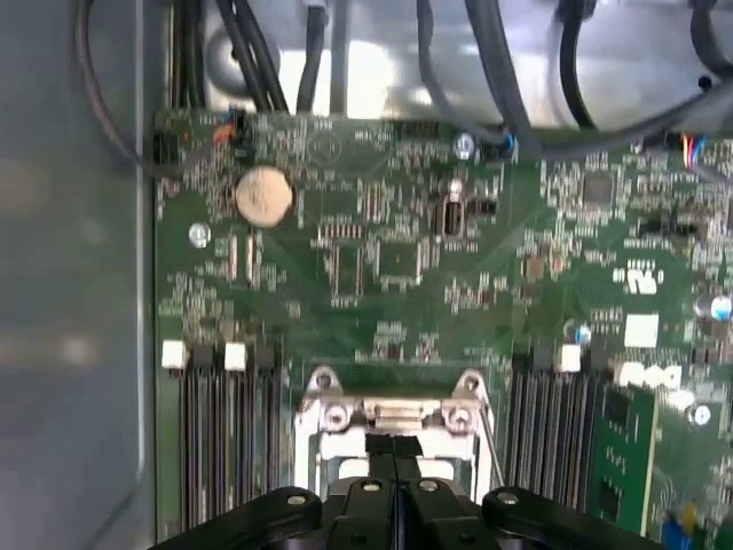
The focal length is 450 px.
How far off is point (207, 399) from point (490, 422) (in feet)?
0.355

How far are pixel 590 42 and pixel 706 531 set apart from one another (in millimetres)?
192

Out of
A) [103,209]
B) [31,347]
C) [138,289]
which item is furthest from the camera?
[138,289]

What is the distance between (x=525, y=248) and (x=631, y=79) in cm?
8.3

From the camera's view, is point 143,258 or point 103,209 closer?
point 103,209

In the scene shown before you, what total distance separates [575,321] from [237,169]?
14.0 cm

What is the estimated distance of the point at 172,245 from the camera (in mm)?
165

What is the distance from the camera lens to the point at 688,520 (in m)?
0.176

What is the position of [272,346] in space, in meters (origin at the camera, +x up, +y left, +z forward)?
(-0.023, 0.033, 0.158)

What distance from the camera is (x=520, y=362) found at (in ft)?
0.570

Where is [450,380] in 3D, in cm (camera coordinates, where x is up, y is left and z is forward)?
(-3.9, -3.3, 17.5)

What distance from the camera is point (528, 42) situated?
7.01 inches

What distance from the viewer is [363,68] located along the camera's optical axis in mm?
177

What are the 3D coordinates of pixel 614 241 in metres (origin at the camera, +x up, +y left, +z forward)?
(0.015, -0.095, 0.173)

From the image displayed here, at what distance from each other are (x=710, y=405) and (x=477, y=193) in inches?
5.07

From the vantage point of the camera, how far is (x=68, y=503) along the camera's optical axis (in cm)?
12.2

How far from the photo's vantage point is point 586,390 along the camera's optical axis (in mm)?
173

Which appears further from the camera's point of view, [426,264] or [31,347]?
[426,264]

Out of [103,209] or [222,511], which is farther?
[222,511]

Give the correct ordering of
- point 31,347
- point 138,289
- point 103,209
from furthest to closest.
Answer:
1. point 138,289
2. point 103,209
3. point 31,347

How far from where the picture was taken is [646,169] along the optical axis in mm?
171

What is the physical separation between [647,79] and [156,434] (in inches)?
9.39

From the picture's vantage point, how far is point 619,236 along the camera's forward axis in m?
0.173
